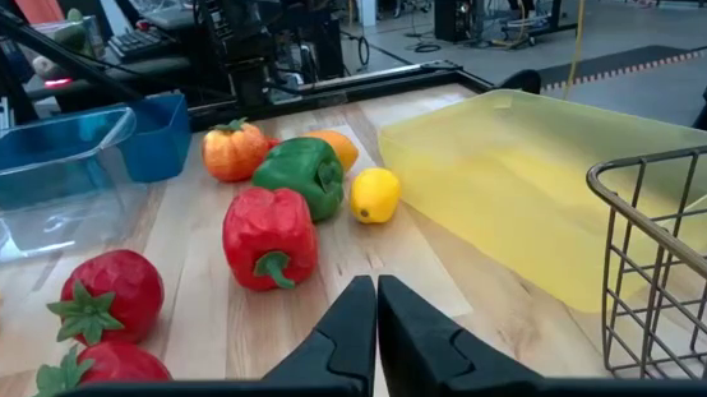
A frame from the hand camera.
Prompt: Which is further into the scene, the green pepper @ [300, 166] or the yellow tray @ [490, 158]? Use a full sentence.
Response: In terms of distance to the camera, between the green pepper @ [300, 166] and the yellow tray @ [490, 158] the larger belongs to the yellow tray.

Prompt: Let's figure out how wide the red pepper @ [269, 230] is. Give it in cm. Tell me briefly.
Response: The red pepper @ [269, 230] measures 7.0 centimetres across.

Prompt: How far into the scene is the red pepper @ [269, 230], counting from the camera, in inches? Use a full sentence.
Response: Relative to the camera, the red pepper @ [269, 230] sits at a depth of 11.7 inches.

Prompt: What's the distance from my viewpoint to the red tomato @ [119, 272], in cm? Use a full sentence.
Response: Seen from the camera, the red tomato @ [119, 272] lies at a depth of 28.3 centimetres.

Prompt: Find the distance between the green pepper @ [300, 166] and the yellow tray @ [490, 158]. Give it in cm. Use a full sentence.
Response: The direct distance between the green pepper @ [300, 166] and the yellow tray @ [490, 158] works out to 23.5 centimetres.

